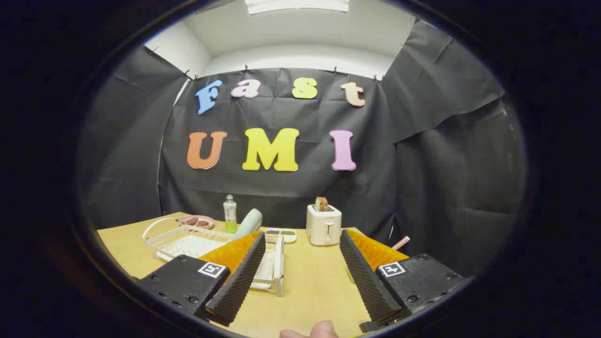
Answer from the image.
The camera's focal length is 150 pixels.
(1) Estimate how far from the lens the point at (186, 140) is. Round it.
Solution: 82 cm
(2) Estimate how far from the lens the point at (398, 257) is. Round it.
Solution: 7 cm
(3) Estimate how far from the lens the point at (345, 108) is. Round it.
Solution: 95 cm
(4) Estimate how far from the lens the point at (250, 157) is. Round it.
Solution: 88 cm
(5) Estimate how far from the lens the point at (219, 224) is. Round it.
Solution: 72 cm
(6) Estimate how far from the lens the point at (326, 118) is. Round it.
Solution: 93 cm
